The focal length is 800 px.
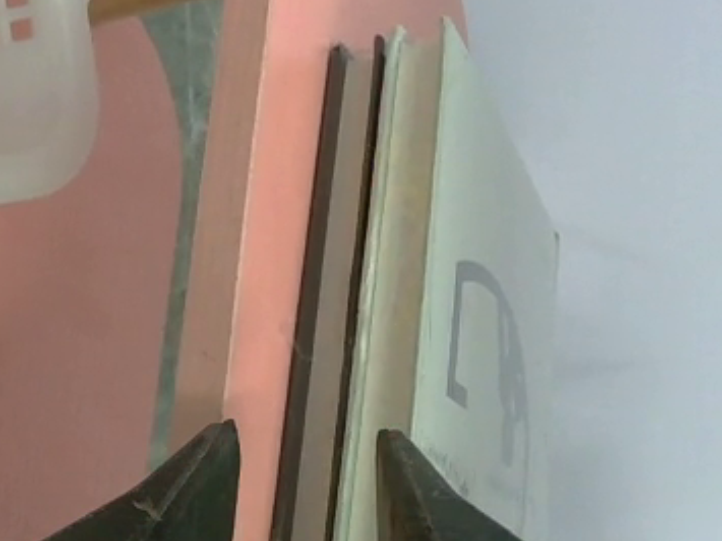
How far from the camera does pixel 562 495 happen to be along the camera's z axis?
75.7 centimetres

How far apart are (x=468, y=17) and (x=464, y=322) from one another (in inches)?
22.54

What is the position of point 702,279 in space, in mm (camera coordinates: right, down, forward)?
(289, 9, 685)

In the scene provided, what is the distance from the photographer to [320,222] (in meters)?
0.221

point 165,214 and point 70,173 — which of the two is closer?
point 70,173

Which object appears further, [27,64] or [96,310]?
[96,310]

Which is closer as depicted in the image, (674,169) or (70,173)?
(70,173)

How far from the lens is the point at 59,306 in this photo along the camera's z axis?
35.5 cm

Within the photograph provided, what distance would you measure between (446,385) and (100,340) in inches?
9.03

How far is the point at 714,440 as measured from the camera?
2.286ft

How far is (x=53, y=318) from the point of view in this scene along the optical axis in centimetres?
35.1

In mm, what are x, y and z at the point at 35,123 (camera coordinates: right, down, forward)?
(-106, -48, 261)

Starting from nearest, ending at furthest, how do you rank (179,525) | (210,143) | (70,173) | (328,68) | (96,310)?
(179,525) → (210,143) → (328,68) → (70,173) → (96,310)

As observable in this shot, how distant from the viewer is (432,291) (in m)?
0.196

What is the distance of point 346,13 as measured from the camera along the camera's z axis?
252mm

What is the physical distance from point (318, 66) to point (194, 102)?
0.967 feet

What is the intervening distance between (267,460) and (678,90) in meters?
0.589

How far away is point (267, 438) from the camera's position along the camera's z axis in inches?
7.70

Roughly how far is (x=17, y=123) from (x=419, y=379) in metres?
0.164

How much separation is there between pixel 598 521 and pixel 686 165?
33.5cm

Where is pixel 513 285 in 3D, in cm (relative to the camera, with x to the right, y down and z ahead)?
(5.0, 0.6, 26.6)

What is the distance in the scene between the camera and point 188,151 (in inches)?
19.62

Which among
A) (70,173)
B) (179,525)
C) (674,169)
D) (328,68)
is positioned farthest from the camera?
(674,169)
